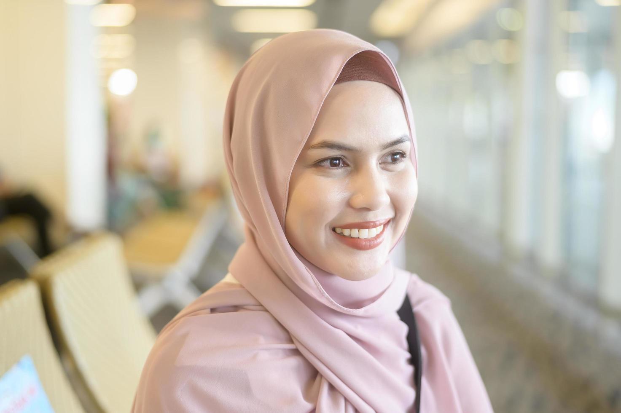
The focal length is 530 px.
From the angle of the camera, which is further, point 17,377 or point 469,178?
point 469,178

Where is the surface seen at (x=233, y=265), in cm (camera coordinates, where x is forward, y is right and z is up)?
(104, -15, -12)

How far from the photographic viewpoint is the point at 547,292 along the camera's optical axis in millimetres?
4578

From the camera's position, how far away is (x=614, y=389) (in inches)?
114

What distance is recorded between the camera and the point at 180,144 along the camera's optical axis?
9.51 m

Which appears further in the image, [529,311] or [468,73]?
[468,73]

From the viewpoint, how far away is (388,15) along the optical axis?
1020 cm

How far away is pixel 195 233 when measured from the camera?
475cm

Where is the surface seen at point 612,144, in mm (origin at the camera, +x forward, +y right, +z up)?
(3438, 1972, 406)

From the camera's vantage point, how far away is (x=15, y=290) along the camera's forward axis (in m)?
1.27

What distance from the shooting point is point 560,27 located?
4473 millimetres

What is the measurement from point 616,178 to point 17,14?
5.06 metres

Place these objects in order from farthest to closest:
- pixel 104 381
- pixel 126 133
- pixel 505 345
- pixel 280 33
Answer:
1. pixel 280 33
2. pixel 126 133
3. pixel 505 345
4. pixel 104 381

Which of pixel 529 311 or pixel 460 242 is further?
pixel 460 242

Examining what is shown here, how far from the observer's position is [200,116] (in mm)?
10633

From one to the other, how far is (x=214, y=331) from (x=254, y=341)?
0.07 meters

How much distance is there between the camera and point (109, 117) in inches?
234

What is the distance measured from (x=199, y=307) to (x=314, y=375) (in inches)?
9.6

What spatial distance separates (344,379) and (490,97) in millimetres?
6525

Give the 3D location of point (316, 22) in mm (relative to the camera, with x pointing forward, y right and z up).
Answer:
(10281, 115, 3596)

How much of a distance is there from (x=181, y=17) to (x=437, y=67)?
4901mm

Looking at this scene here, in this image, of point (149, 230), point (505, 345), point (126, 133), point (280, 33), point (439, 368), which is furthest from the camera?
point (280, 33)

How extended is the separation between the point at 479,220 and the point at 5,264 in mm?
5964
